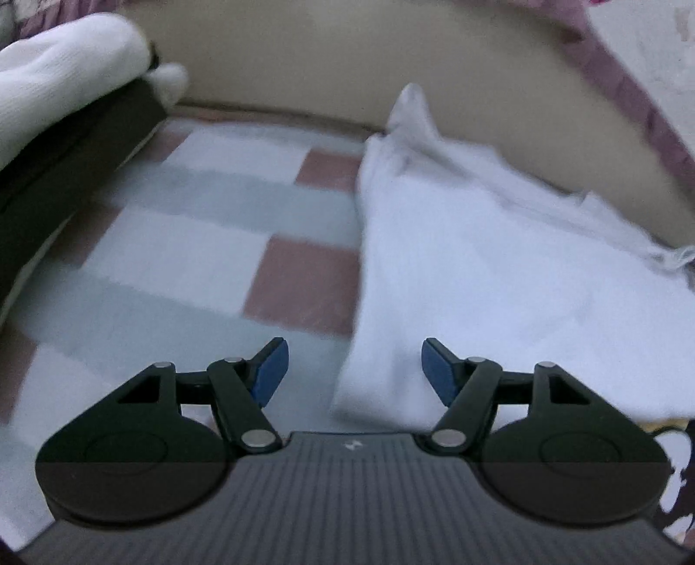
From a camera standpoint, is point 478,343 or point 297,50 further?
point 297,50

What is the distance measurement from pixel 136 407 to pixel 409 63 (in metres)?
0.387

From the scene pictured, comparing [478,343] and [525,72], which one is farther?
[525,72]

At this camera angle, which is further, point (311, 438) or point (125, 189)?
point (125, 189)

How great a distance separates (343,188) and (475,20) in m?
0.243

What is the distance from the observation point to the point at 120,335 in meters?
0.168

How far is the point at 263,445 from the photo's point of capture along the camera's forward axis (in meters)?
0.061

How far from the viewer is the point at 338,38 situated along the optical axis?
29.4cm

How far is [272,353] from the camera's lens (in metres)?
0.123

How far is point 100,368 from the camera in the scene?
0.152m

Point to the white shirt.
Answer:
[500, 270]

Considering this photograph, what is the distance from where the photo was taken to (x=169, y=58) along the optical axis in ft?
1.012

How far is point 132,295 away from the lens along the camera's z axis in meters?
0.185

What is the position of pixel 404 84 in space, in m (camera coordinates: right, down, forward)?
(0.062, -0.234, 0.322)

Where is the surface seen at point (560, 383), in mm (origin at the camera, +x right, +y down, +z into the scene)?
(66, 30, 83)

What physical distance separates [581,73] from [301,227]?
364 mm

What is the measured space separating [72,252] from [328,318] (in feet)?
0.720

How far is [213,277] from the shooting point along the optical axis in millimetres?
205
